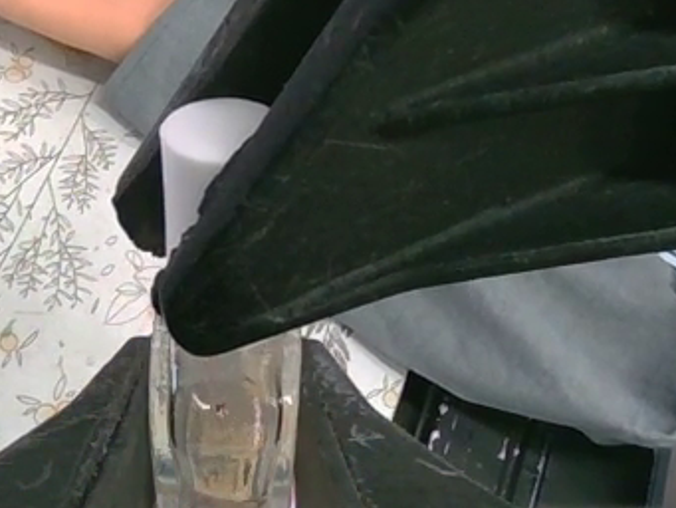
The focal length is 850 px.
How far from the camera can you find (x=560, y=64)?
9.7 cm

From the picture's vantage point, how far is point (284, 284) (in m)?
0.104

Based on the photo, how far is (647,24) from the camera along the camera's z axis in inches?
3.94

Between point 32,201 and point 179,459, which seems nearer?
point 179,459

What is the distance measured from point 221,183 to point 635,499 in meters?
0.412

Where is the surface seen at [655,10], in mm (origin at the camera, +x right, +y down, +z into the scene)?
(35, -27, 100)

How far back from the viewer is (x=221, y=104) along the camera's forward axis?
0.346ft

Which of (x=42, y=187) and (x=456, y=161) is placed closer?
(x=456, y=161)

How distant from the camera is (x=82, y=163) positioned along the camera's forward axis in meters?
0.409

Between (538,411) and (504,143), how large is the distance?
0.329 meters

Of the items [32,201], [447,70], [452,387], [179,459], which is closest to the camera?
[447,70]

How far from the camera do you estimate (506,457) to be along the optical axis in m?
0.435

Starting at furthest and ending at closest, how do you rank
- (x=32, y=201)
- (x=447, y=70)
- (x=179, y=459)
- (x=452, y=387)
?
(x=452, y=387) > (x=32, y=201) > (x=179, y=459) > (x=447, y=70)

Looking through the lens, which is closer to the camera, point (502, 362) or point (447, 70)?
point (447, 70)

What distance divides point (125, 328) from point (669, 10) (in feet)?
1.057

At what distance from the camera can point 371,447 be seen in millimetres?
96

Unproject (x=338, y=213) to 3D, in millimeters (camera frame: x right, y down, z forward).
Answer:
(0, -5, 100)

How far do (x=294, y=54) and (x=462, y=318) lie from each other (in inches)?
12.46

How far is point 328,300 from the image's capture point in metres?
0.108

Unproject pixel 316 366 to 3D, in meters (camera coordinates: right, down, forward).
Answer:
(-0.004, 0.017, 0.128)

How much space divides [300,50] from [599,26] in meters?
0.035

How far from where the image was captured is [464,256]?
110 mm

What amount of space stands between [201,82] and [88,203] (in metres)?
0.312
